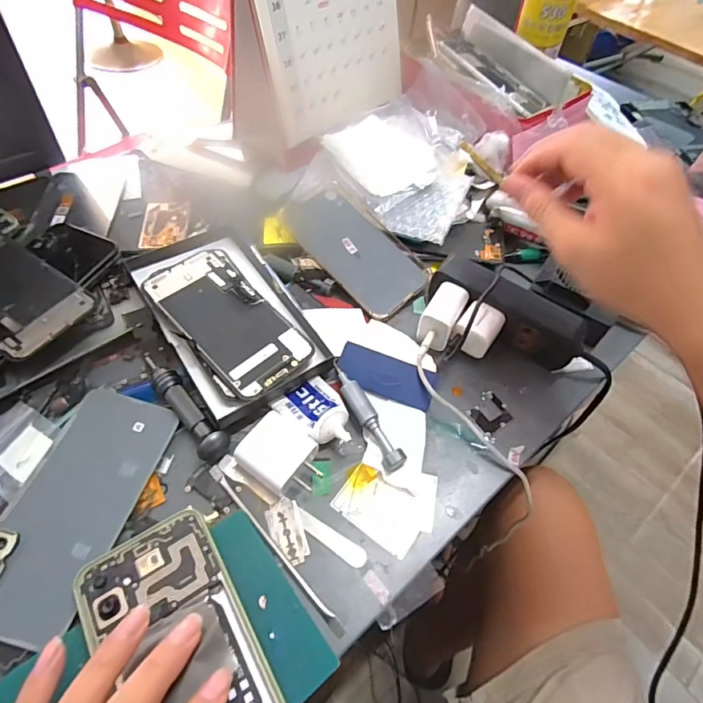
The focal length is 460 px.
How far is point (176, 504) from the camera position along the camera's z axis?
1.057 feet

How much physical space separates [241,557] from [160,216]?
32.4cm

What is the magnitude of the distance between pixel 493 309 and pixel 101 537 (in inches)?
12.95

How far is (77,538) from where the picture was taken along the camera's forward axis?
296 mm

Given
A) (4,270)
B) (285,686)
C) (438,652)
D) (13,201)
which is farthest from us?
(438,652)

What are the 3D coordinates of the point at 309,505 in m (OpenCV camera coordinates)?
(-0.029, 0.107, 0.326)

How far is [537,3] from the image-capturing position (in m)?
0.540

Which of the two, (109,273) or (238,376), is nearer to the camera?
(238,376)

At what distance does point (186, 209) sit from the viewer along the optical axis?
451mm

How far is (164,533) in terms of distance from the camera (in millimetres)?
287

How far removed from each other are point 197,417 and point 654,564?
42.04 inches

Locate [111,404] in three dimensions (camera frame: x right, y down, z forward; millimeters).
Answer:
(-179, 39, 346)

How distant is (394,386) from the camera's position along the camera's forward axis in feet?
1.215

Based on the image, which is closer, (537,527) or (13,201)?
(13,201)

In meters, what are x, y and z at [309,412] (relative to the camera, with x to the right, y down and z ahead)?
(-0.032, 0.046, 0.354)

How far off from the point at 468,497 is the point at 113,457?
0.252 metres

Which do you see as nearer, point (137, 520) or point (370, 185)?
point (137, 520)

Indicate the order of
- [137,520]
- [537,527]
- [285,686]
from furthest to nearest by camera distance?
[537,527] → [137,520] → [285,686]

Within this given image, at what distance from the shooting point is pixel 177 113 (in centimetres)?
238.7

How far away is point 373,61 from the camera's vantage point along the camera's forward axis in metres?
0.535

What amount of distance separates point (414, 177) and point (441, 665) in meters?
0.836

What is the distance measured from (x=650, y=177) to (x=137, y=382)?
37.5 cm

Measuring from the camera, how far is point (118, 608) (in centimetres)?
26.7
